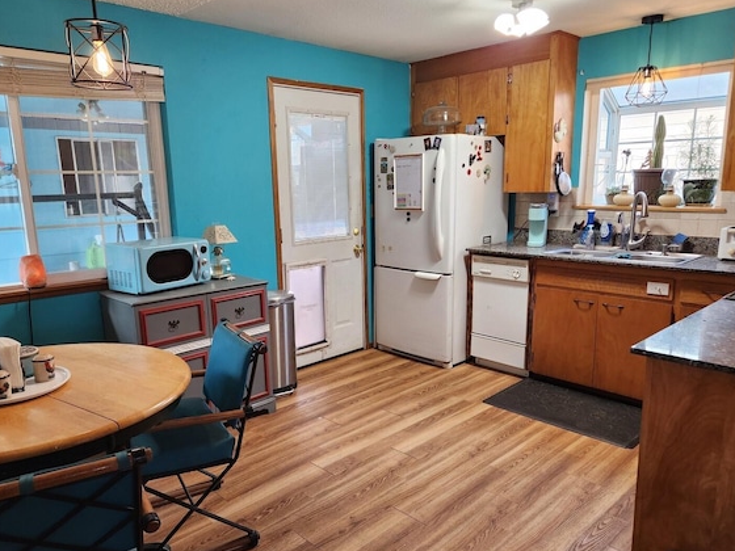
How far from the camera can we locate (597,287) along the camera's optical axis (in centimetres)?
338

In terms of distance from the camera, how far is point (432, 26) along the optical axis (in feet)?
11.6

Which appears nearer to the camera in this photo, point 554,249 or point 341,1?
point 341,1

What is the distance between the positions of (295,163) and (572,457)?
2.64 meters

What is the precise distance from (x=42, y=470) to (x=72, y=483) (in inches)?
14.8

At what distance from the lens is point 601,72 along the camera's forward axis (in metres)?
3.78

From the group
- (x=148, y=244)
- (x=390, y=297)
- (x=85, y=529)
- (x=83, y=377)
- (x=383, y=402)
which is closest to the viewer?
(x=85, y=529)

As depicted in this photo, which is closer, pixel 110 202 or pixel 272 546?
pixel 272 546

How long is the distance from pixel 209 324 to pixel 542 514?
1967 mm

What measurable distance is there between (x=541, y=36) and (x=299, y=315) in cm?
264

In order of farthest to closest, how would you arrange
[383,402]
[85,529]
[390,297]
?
[390,297] > [383,402] > [85,529]

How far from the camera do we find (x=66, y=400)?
5.50ft

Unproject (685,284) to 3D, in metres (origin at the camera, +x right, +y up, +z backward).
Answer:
(1.78, -0.05, -3.00)

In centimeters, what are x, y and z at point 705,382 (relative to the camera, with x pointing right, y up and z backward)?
(99, -31, -156)

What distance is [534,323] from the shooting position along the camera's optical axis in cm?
372

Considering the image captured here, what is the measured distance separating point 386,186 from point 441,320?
1.14 metres

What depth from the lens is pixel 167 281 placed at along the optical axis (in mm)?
2956

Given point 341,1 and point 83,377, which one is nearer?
point 83,377

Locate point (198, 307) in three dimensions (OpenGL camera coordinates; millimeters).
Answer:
(-939, -180, -2985)

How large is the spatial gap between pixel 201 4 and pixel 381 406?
8.43ft

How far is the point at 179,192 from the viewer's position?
3.33 m

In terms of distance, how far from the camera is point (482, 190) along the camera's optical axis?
4.06 metres

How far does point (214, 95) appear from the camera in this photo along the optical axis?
3437 mm
